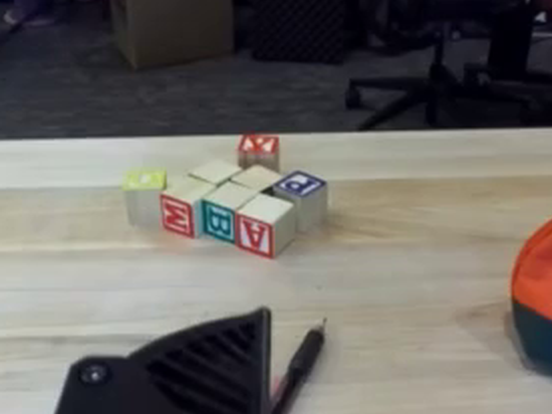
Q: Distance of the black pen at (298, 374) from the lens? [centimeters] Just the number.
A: 40.0
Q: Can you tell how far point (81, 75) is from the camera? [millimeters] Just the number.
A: 3247
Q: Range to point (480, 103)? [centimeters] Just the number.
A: 272.3
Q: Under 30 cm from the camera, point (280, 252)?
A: no
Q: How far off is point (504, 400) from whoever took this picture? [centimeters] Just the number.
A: 38.8
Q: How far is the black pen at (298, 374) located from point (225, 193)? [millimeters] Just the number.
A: 166
